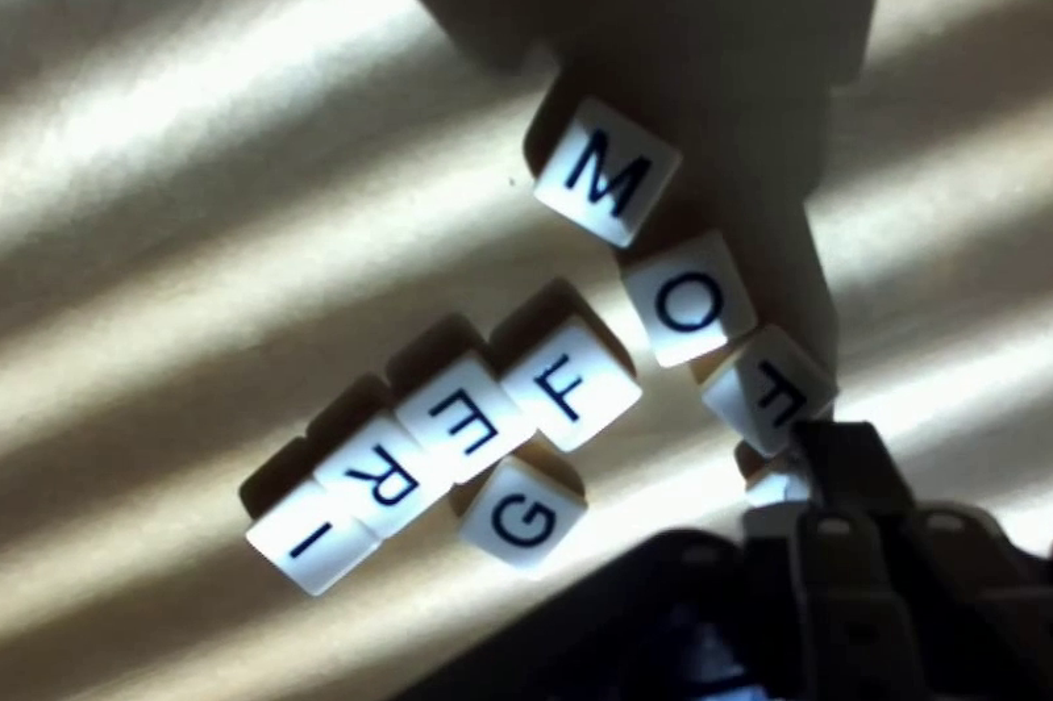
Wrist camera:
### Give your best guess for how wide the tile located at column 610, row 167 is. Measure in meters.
0.018

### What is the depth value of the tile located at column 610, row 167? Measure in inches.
6.1

